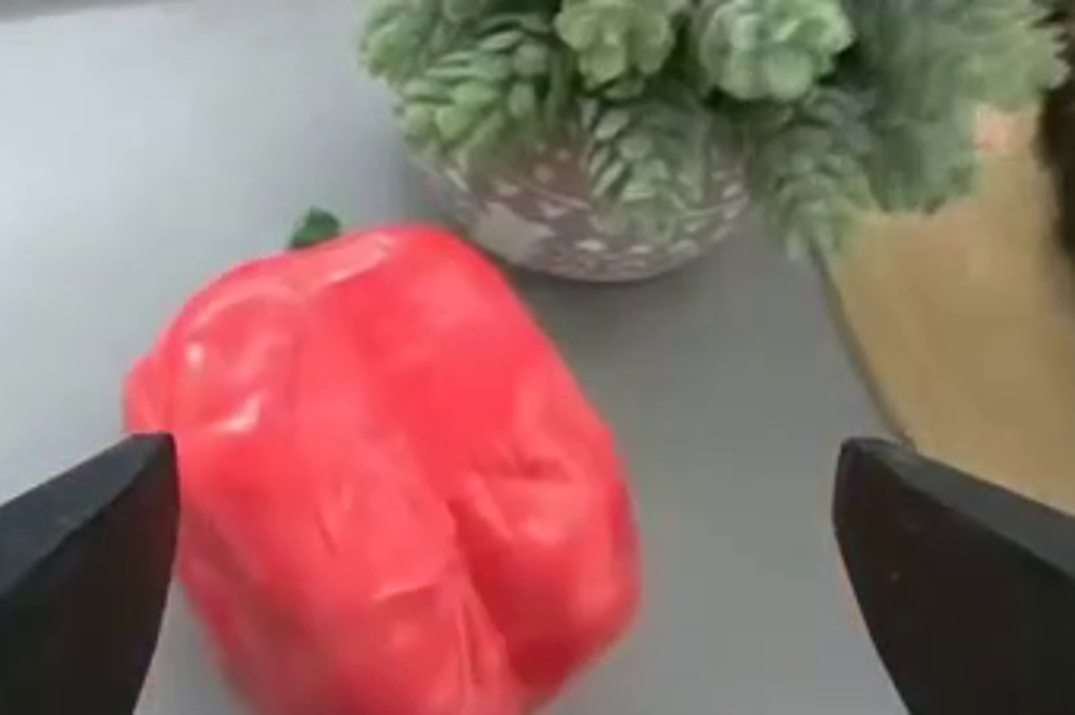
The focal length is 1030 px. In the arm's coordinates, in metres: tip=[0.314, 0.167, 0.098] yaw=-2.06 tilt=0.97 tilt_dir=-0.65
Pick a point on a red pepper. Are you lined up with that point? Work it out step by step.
Red pepper: pixel (384, 498)
Going straight down, the gripper lands at: (435, 591)
Error right in the image ≈ -0.008 m
Error up in the image ≈ 0.013 m
Image right, in the arm's axes = (cos(yaw), sin(yaw)) = (cos(-2.06), sin(-2.06)) = (-0.470, -0.883)
Image up, in the arm's axes = (-sin(yaw), cos(yaw)) = (0.883, -0.470)
Move = error right × image right + error up × image up = -0.008 × (-0.470, -0.883) + 0.013 × (0.883, -0.470) = (0.015, 0.001) m
Target = tip + move = (0.314, 0.167) + (0.015, 0.001) = (0.329, 0.168) m
Distance to move = √(0.015² + 0.001²) = 0.015 m
Lined up (within 0.02 m)? 0.015 < 0.02, so yes
